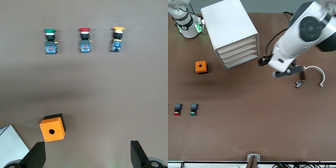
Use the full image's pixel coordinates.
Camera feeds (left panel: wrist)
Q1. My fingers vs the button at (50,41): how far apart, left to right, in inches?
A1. 5.5 inches to the left

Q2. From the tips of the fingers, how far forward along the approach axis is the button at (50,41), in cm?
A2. approx. 33.8 centimetres

